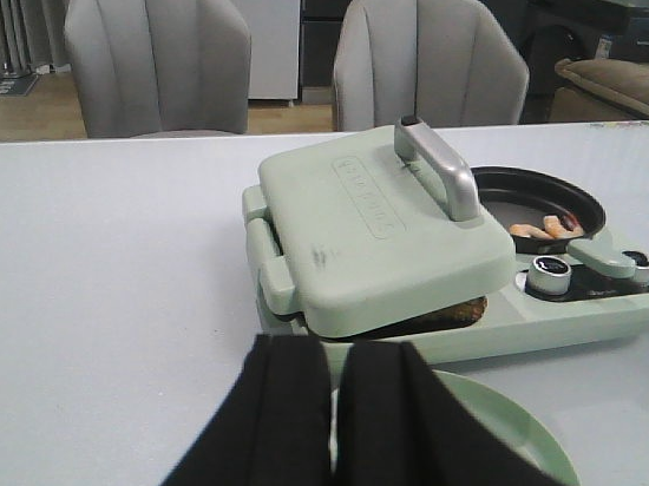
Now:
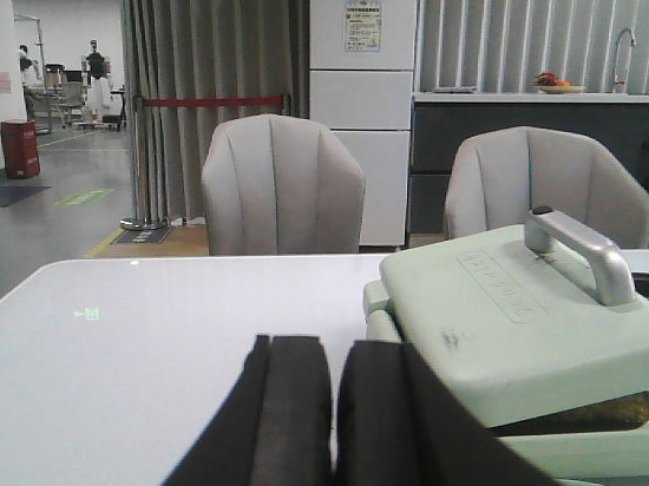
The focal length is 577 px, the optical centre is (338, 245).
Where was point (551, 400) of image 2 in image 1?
[402, 310]
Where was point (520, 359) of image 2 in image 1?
[378, 276]
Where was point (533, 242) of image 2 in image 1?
[402, 148]
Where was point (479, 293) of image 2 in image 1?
[349, 205]
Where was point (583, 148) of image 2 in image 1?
[469, 12]
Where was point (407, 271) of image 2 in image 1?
[285, 178]
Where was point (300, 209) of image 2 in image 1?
[181, 68]
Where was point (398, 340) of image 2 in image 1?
[276, 251]
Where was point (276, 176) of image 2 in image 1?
[152, 30]
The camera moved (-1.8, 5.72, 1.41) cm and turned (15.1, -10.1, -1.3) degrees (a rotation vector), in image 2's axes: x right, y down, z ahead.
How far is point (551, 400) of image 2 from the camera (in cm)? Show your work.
Match in image 1: (402, 310)
Lens distortion: small
Without the rotation = (402, 310) rotated by (-15.1, 10.1, 1.3) degrees = (514, 482)
Parallax in y = 482 - 400 = 82 px
Pixels from centre = 482 - 245 = 237 px
Depth = (focal length * move down - pixels from centre * move ahead) / parallax = (577 * 5.72 - 237 * 1.41) / 82 = (3300.44 - 334.17) / 82 = 2966.27 / 82 = 36.2 cm
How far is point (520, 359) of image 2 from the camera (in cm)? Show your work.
Match in image 1: (378, 276)
Lens distortion: small
Without the rotation = (378, 276) rotated by (-15.1, 10.1, 1.3) degrees = (485, 440)
Parallax in y = 440 - 359 = 81 px
Pixels from centre = 440 - 245 = 195 px
Depth = (focal length * move down - pixels from centre * move ahead) / parallax = (577 * 5.72 - 195 * 1.41) / 81 = (3300.44 - 274.95) / 81 = 3025.49 / 81 = 37.4 cm
